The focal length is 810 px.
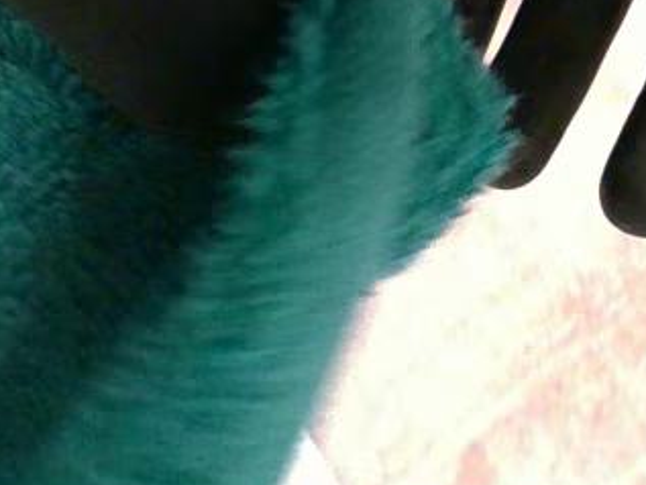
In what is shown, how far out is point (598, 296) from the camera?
0.637 metres

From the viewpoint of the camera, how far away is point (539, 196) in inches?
26.70

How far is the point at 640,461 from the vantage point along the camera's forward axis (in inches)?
23.42

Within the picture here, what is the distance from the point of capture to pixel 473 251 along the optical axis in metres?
0.695

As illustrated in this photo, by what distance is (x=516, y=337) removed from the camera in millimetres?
661

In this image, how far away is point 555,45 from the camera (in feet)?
0.471

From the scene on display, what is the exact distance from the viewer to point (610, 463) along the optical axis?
0.605 m

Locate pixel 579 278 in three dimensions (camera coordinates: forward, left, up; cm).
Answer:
(64.7, -21.2, -2.9)

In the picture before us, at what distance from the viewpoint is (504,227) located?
0.687 metres

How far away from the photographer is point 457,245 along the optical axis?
704 millimetres

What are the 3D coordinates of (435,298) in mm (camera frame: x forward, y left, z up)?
(702, -99, -49)
